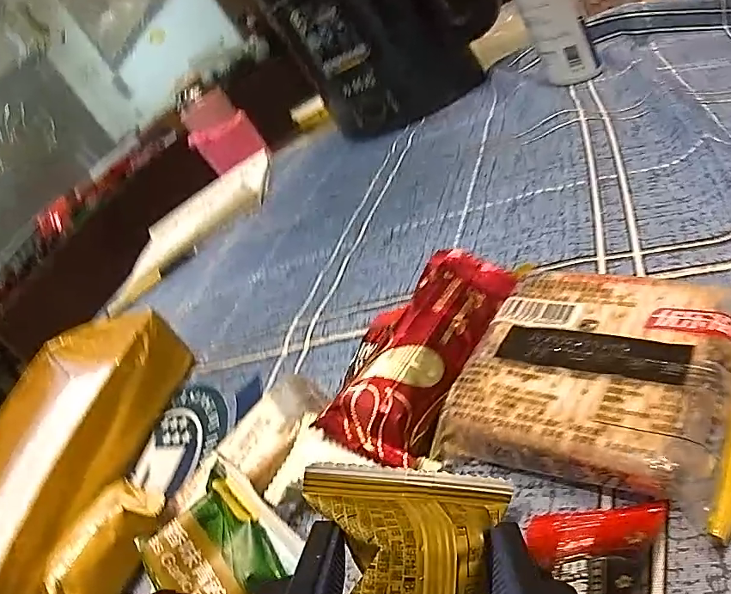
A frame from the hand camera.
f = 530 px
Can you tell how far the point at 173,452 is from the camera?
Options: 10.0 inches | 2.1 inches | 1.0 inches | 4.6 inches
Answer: 10.0 inches
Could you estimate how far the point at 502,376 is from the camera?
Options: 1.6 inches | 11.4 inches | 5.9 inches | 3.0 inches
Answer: 5.9 inches
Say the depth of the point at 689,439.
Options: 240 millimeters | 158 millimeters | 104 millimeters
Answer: 104 millimeters
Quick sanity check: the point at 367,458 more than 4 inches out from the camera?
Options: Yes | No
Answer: Yes
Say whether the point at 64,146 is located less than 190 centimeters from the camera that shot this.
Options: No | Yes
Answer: Yes
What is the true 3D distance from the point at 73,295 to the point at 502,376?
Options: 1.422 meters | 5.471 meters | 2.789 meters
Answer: 1.422 meters
